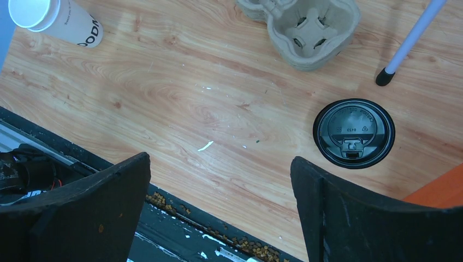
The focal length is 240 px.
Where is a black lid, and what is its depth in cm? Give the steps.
Pixel: (354, 129)
Opposite edges: (352, 98), (356, 168)
Apparent span = √((356 - 352)² + (168 - 98)²) = 70 px
Physical span ≈ 9.2 cm
Distance = focal length × physical span / apparent span = 240 × 9.2 / 70 = 31.5 cm
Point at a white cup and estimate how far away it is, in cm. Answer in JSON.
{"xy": [55, 17], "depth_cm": 38.4}
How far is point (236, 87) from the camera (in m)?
0.42
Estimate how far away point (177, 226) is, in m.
0.44
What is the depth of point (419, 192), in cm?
33.9
